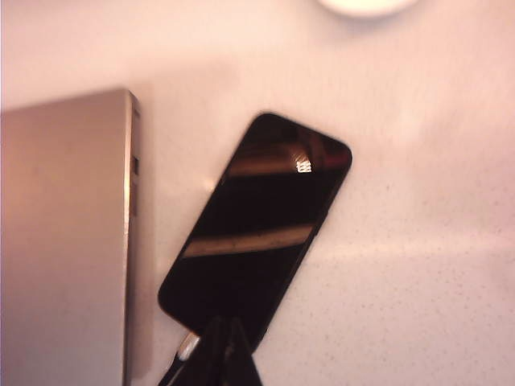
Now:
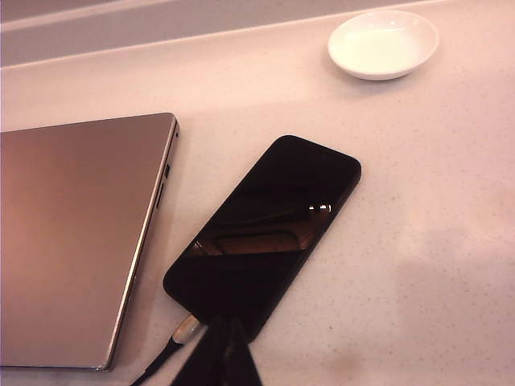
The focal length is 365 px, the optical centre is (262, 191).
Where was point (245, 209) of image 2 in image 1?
[229, 214]
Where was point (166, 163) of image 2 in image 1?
[132, 156]
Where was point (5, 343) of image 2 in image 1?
[23, 374]
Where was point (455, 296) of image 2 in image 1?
[448, 299]
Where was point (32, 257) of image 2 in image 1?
[21, 283]
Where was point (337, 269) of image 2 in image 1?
[330, 274]
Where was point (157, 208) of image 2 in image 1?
[134, 215]
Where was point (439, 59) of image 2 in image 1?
out of view
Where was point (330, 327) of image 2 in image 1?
[326, 336]
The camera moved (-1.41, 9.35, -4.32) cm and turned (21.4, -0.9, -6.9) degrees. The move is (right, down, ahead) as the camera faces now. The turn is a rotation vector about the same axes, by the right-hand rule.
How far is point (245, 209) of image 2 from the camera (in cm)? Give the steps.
Match in image 1: (229, 214)
Lens distortion: small
With the camera's turn undone = (229, 214) rotated by (-21.4, 0.9, 6.9) degrees = (220, 356)
Parallax in y = 356 - 209 = 147 px
Pixels from centre = 356 - 191 = 165 px
Depth = (focal length * move down - pixels from centre * move ahead) / parallax = (365 * 9.35 - 165 * (-4.32)) / 147 = (3412.75 - (-712.8)) / 147 = 4125.55 / 147 = 28.1 cm
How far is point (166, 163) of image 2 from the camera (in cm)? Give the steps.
Match in image 1: (132, 156)
Lens distortion: small
With the camera's turn undone = (132, 156) rotated by (-21.4, 0.9, 6.9) degrees = (132, 279)
Parallax in y = 279 - 163 = 116 px
Pixels from centre = 279 - 191 = 88 px
Depth = (focal length * move down - pixels from centre * move ahead) / parallax = (365 * 9.35 - 88 * (-4.32)) / 116 = (3412.75 - (-380.16)) / 116 = 3792.91 / 116 = 32.7 cm
